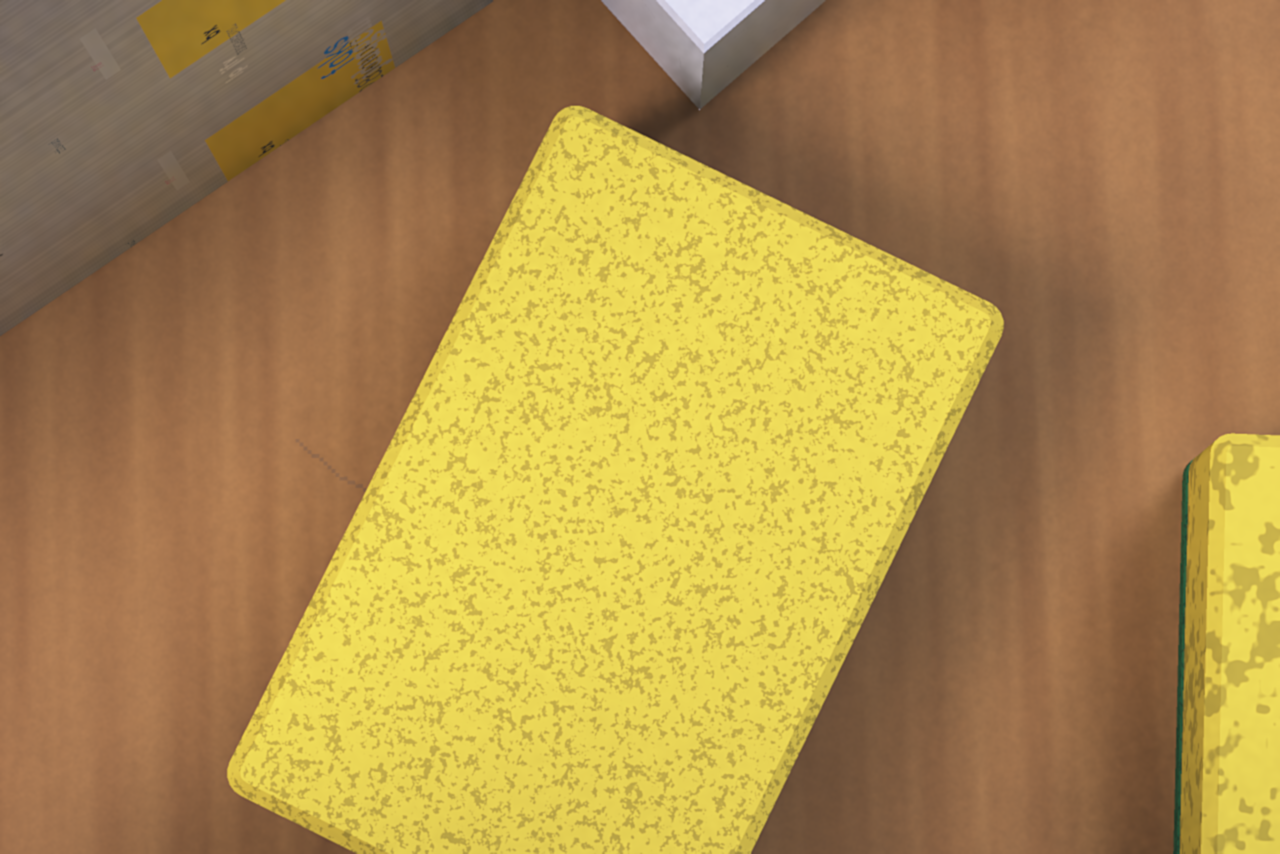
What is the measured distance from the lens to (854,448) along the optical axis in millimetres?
530

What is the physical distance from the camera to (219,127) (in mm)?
543

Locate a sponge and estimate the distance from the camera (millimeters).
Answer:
(618,522), 529 millimeters

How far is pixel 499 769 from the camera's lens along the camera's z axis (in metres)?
0.525

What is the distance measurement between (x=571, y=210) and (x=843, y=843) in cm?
10.5

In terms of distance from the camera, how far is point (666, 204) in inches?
21.06

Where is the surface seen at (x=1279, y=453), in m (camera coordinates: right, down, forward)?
(0.091, 0.004, 0.539)

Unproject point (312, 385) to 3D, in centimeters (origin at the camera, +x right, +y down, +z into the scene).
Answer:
(-5.0, -0.6, 57.2)

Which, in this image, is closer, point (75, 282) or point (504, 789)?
point (504, 789)

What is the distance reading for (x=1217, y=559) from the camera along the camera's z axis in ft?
1.763

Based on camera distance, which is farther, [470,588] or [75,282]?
[75,282]

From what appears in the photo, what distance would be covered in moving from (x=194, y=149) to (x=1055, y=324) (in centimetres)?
13.3

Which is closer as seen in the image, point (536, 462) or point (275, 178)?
point (536, 462)

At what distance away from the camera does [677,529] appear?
20.82 inches

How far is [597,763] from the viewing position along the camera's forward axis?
52.5cm

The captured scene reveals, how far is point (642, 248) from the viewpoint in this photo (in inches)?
21.03

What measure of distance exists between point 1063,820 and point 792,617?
64 millimetres

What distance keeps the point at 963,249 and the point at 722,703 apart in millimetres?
90
